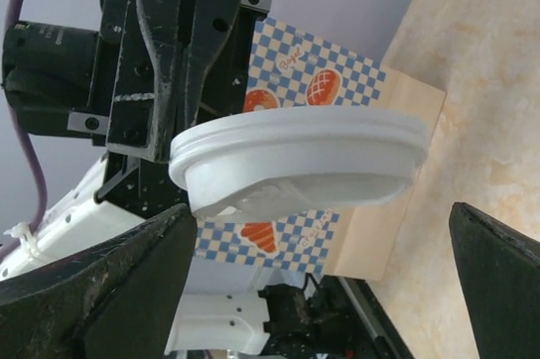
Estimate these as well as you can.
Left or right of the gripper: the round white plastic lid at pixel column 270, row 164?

left

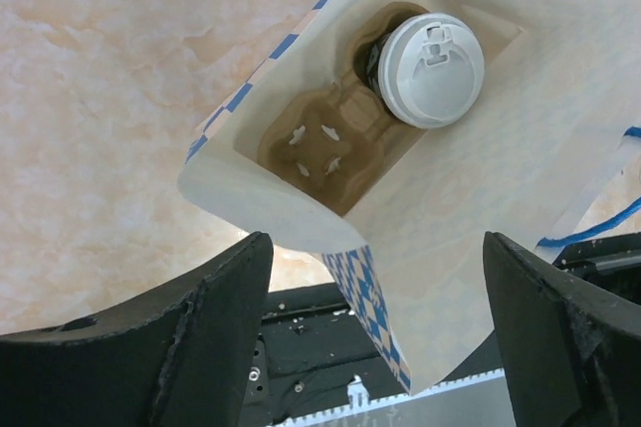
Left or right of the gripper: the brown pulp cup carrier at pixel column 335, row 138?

left

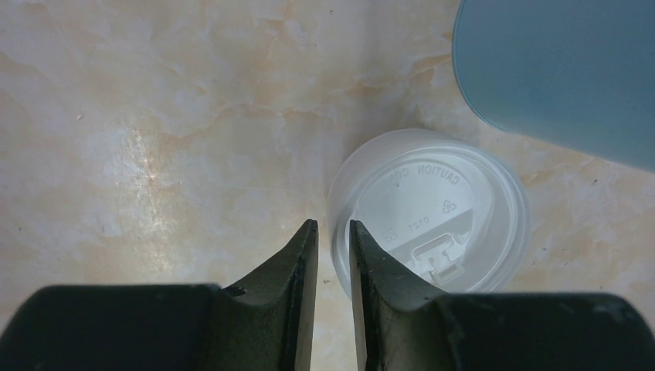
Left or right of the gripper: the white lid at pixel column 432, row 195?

right

